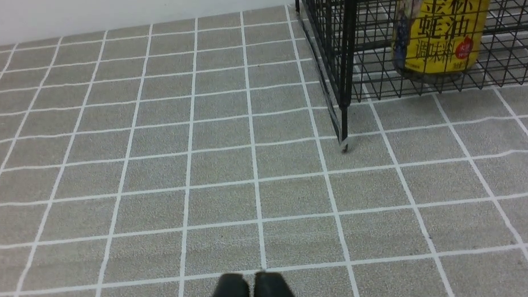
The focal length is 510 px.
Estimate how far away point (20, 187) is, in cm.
37.0
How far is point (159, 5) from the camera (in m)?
0.548
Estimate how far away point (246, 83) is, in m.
0.451
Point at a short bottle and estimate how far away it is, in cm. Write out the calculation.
Position in the image: (442, 29)
Endpoints: (396, 21), (482, 31)
Size in the image = sqrt((482 - 396)^2 + (31 - 21)^2) = 87 px
Actual size: about 6.2 cm
Distance from the camera = focal length * actual size / size in the image = 510 * 6.2 / 87 = 36.3 cm
